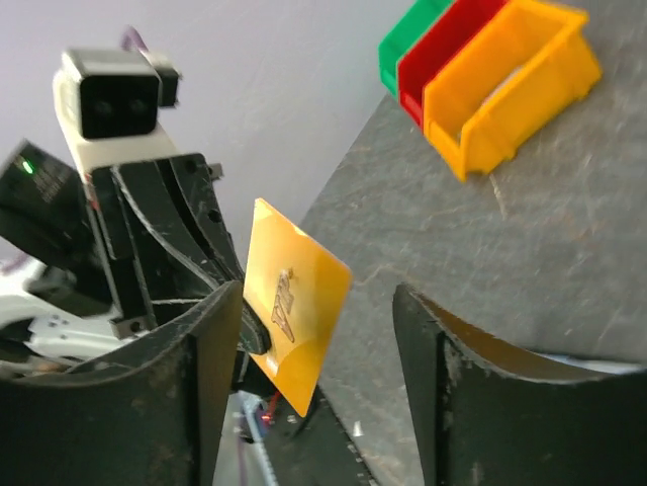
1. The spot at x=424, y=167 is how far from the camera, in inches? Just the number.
22.0
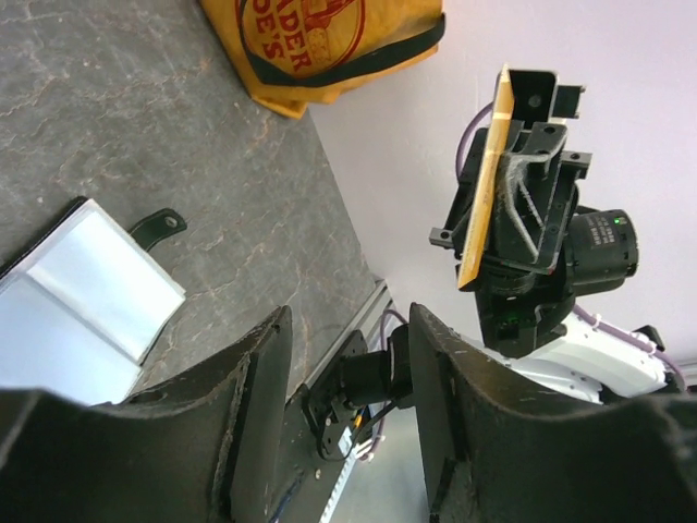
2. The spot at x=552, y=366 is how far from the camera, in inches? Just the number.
18.9
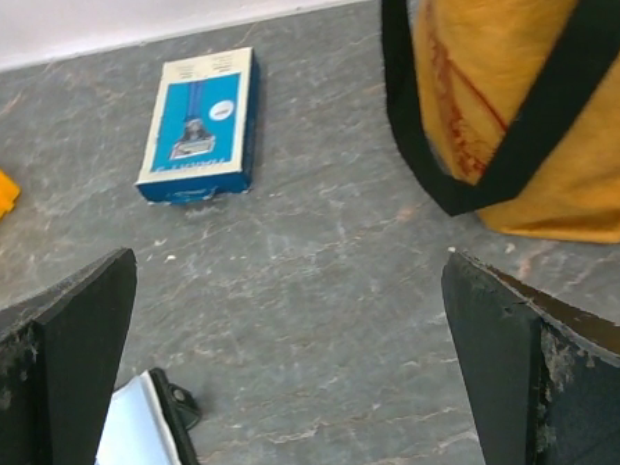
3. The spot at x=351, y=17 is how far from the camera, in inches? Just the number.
26.6
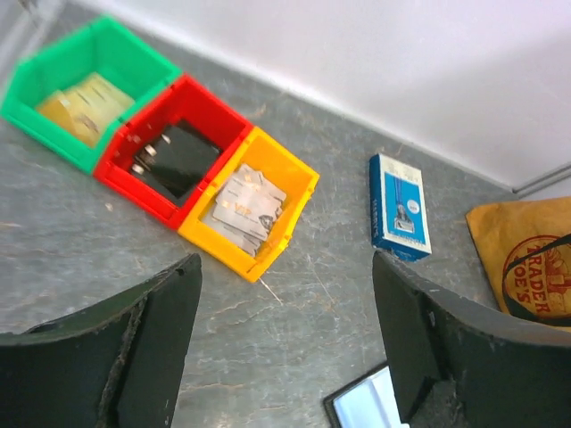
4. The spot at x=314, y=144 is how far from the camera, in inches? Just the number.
25.9
